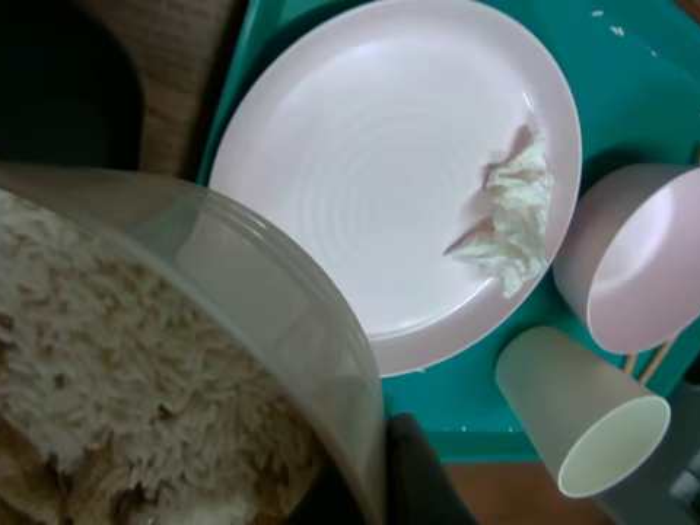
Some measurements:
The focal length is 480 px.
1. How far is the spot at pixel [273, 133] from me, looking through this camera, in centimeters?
The range from the camera to the spot at pixel [273, 133] is 19.3 cm.
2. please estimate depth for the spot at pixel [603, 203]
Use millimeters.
Along the camera's viewing axis, the spot at pixel [603, 203] is 247 mm out.
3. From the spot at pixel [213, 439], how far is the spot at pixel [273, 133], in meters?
Taking depth into account, the spot at pixel [213, 439] and the spot at pixel [273, 133] are 0.134 m apart.
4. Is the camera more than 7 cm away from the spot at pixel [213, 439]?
yep
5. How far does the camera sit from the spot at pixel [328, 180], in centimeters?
The range from the camera to the spot at pixel [328, 180] is 21.4 cm.
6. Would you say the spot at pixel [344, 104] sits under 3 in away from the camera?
nope
